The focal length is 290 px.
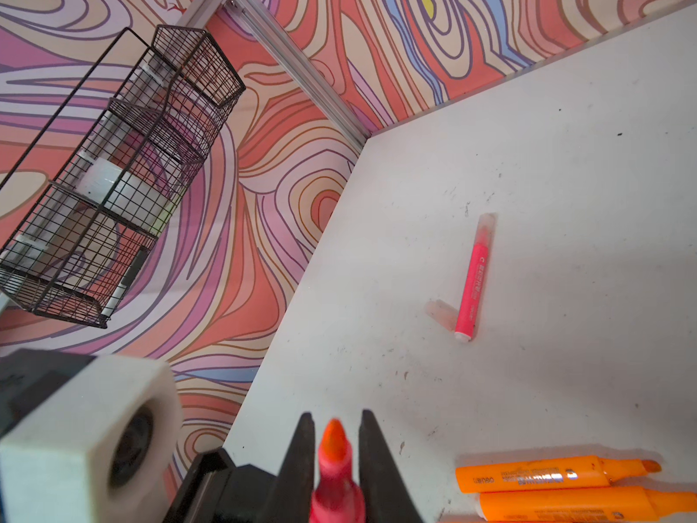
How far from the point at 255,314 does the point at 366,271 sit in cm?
27.4

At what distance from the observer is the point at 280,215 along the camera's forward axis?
2.004 feet

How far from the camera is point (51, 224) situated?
0.380 metres

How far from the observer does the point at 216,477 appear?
138mm

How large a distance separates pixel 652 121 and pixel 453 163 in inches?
7.73

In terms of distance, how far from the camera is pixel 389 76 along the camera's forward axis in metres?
0.558

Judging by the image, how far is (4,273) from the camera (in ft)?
1.101

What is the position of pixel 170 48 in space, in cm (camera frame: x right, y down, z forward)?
(-27.5, -30.7, 43.4)

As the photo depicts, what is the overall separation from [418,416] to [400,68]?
0.531 m

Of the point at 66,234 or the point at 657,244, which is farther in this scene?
the point at 66,234

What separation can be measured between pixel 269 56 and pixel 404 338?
0.572m

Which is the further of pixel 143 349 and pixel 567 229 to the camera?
pixel 143 349

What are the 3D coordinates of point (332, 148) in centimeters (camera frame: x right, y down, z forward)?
(-4.0, -24.5, 67.8)

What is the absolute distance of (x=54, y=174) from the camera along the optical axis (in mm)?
391

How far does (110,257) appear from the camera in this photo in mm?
431

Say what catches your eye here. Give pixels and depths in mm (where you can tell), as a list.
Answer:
- pink-red pen (333, 471): 74 mm
- loose pen cap (440, 312): 318 mm
- clear cap (486, 223)

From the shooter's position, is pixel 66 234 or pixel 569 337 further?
pixel 66 234

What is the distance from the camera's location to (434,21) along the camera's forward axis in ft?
1.464
